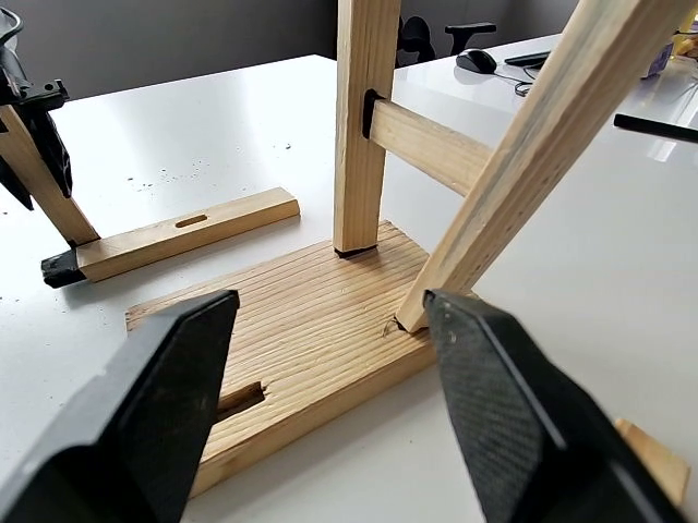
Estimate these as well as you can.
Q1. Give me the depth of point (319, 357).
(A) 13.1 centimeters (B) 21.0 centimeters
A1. (B)

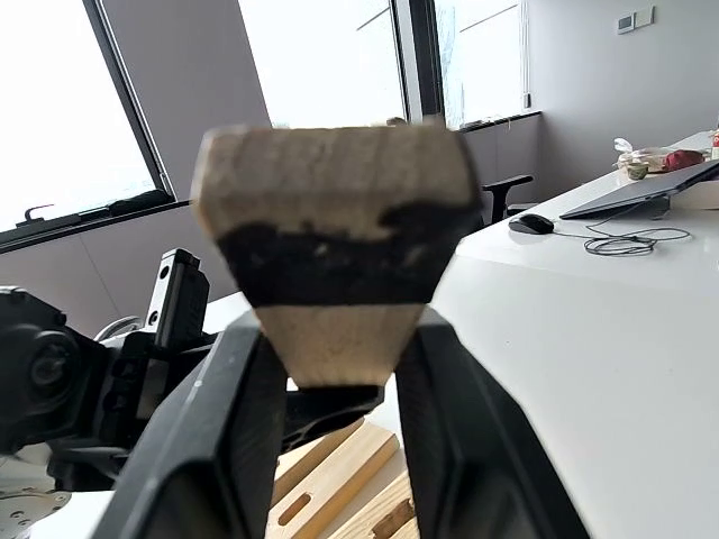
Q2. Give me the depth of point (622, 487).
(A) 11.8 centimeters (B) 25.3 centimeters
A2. (B)

